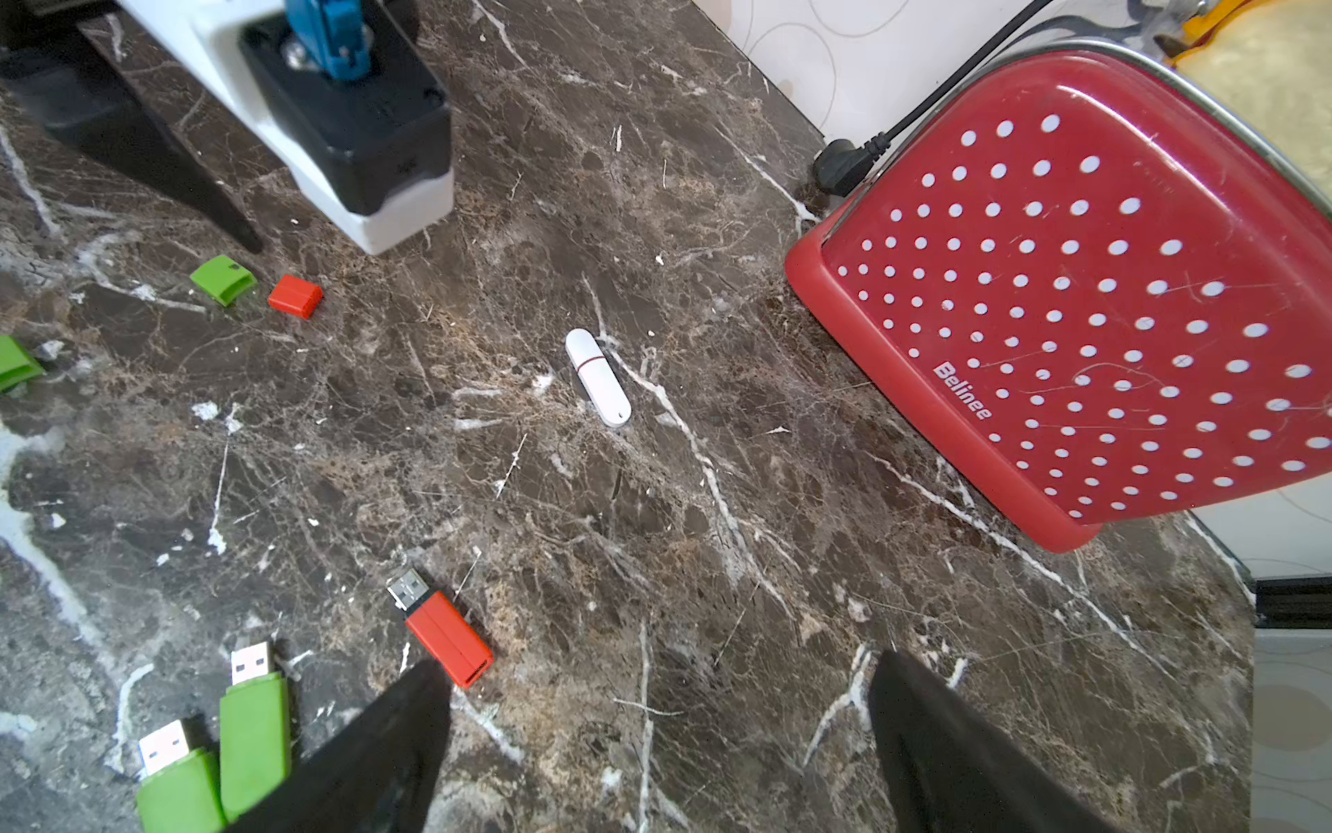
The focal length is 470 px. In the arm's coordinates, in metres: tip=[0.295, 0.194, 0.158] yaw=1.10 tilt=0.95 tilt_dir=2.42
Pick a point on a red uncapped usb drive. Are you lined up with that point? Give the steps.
Red uncapped usb drive: at (446, 634)
Spot straight below the gripper: (565, 662)
Error right in the picture ≈ -0.053 m
Error up in the picture ≈ 0.009 m
Picture right, in the arm's axes = (cos(yaw), sin(yaw)) = (cos(1.10), sin(1.10)) = (0.454, 0.891)
Picture up, in the arm's axes = (-sin(yaw), cos(yaw)) = (-0.891, 0.454)
Move = error right · picture right + error up · picture up = -0.053 · (0.454, 0.891) + 0.009 · (-0.891, 0.454) = (-0.032, -0.043) m
Target = tip + move = (0.295, 0.194) + (-0.032, -0.043) = (0.263, 0.151) m
Length of the move = √((-0.032)² + (-0.043)²) = 0.054 m
Lined up (within 0.02 m)? 0.054 ≥ 0.02, so no
